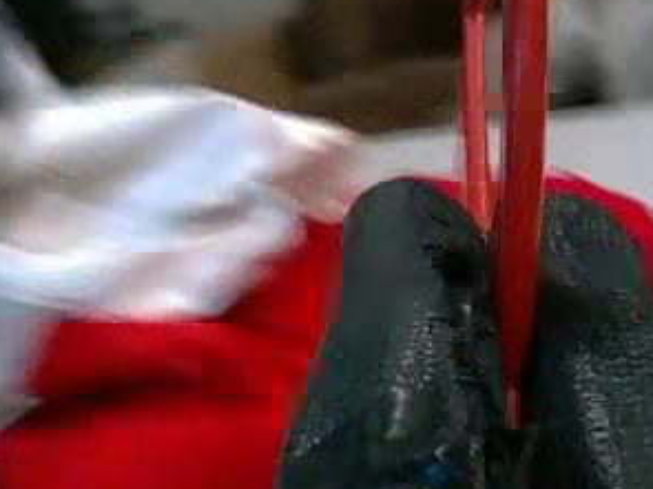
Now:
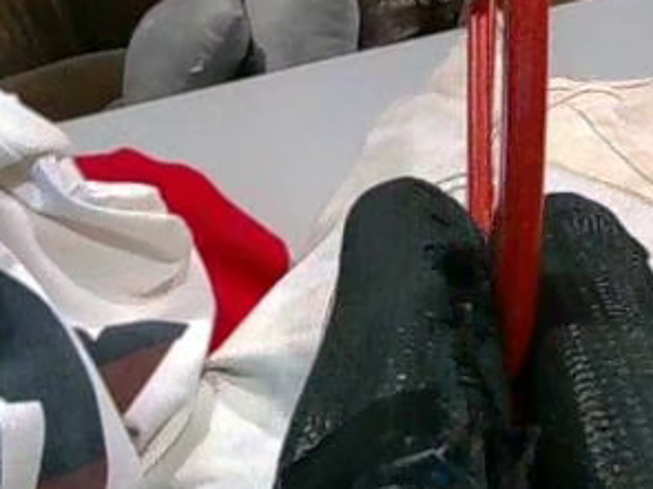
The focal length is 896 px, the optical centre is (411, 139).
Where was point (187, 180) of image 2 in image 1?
[629, 216]
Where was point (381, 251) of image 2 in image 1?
on the gripper
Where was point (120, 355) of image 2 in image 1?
out of view
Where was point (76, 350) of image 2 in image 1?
hidden
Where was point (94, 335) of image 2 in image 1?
hidden
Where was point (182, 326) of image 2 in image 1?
out of view
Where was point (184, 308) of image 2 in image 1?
out of view
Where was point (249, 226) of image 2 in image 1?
out of view
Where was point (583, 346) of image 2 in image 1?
on the gripper
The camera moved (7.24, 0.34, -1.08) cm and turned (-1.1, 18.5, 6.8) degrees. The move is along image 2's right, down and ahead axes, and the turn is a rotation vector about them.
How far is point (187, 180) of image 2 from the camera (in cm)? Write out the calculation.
Match in image 1: (629, 216)
Lens distortion: small
Without the rotation = (629, 216) rotated by (1.1, -18.5, -6.8) degrees = (342, 188)
Shift in x = 342 - 187 = 155 px
Pixels from centre = 342 - 411 = -69 px
Depth = (focal length * move right - pixels from centre * move ahead) / shift = (896 * 7.24 - (-69) * (-1.08)) / 155 = (6487.04 - 74.52) / 155 = 6412.52 / 155 = 41.4 cm
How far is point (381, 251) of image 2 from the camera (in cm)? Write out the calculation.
Match in image 1: it moves with the camera, so can't triangulate
Depth by eye ~ 7.5 cm
